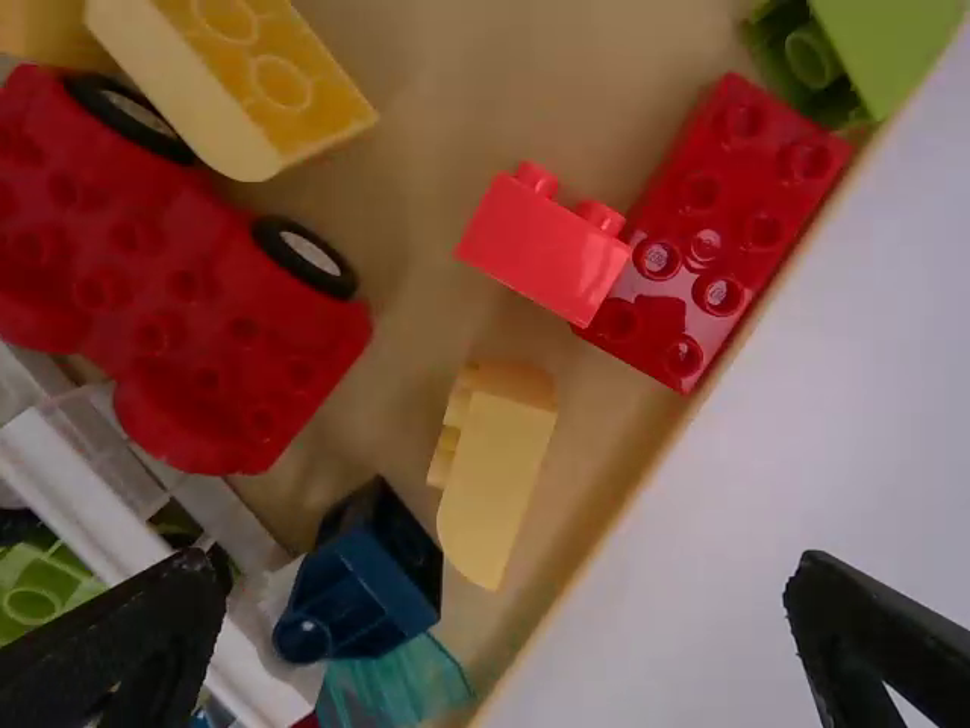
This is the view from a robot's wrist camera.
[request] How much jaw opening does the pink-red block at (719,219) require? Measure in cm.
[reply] about 3.4 cm
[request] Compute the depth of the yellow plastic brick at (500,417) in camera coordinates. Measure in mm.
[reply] about 132 mm
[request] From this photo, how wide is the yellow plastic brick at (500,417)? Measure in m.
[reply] about 0.025 m
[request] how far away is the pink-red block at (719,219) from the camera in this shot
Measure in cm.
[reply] about 12.8 cm
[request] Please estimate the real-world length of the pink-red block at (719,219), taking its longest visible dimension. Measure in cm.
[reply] about 6.3 cm
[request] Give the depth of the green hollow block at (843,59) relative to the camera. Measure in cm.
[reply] about 11.9 cm
